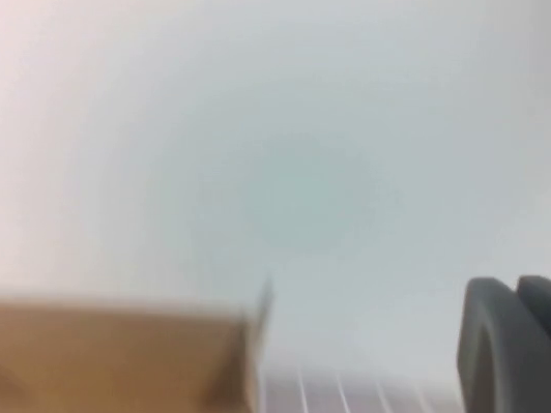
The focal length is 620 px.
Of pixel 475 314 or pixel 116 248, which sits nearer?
pixel 475 314

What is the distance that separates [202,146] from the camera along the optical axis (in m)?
0.61

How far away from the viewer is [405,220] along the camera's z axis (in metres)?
0.63

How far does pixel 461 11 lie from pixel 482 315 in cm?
49.6

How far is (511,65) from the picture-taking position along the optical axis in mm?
566

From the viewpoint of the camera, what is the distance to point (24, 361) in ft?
1.86

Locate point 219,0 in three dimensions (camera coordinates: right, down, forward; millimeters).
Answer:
(-50, -182, 551)

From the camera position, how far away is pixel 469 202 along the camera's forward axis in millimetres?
619

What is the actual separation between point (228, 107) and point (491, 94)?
0.801 feet

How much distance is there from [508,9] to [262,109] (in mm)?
232

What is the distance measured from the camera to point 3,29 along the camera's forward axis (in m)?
0.56

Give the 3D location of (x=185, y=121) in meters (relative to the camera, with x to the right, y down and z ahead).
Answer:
(-0.086, -0.082, 0.598)

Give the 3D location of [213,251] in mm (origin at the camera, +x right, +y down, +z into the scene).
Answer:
(-64, 46, 640)

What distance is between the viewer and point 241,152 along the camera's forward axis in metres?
0.61

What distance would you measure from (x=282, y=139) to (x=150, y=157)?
0.13 m

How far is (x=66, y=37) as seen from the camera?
56.2 centimetres

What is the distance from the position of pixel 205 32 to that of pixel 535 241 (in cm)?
37.9

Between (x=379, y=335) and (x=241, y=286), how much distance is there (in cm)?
15.4

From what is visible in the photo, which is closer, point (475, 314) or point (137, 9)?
point (475, 314)

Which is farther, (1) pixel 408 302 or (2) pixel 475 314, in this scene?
(1) pixel 408 302

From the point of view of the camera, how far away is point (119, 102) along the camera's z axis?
1.920 feet
